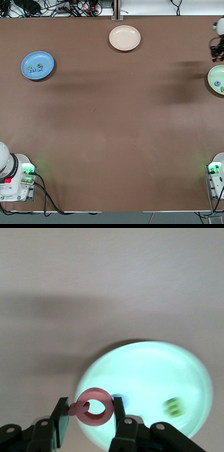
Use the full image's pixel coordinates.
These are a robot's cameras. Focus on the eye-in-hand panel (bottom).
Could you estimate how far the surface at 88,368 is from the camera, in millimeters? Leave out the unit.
278
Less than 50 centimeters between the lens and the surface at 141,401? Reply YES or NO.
YES
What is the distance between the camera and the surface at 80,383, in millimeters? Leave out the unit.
259
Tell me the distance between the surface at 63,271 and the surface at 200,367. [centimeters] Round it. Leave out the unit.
25
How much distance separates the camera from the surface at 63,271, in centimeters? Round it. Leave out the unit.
24
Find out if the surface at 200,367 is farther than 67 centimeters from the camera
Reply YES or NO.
NO
